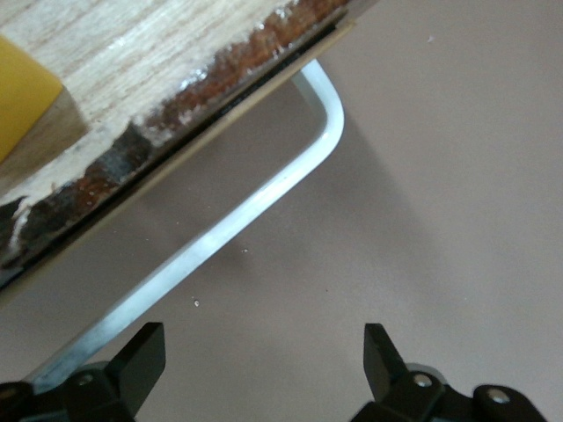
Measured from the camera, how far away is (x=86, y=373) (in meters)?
0.107

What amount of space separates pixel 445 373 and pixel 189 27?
33.8cm

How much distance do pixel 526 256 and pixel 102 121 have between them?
1.205 ft

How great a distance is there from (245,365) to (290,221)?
0.393ft

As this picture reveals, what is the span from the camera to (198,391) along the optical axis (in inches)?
10.39

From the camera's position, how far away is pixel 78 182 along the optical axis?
8.2 centimetres

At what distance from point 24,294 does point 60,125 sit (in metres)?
0.171

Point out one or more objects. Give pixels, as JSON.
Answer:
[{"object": "handle", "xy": [263, 206]}]

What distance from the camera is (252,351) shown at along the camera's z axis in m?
0.271

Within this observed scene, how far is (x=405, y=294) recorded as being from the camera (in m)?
0.298

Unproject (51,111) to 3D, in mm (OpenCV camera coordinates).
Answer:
(-87, -39, 126)

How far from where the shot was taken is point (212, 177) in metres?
0.258

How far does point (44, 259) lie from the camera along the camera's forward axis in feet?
0.307

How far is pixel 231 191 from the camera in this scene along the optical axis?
0.856 feet

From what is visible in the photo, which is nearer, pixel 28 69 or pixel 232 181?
pixel 28 69

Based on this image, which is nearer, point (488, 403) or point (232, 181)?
point (488, 403)

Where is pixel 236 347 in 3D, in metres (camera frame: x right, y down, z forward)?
(-0.038, 0.105, 0.268)

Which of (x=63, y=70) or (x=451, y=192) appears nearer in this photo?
(x=63, y=70)
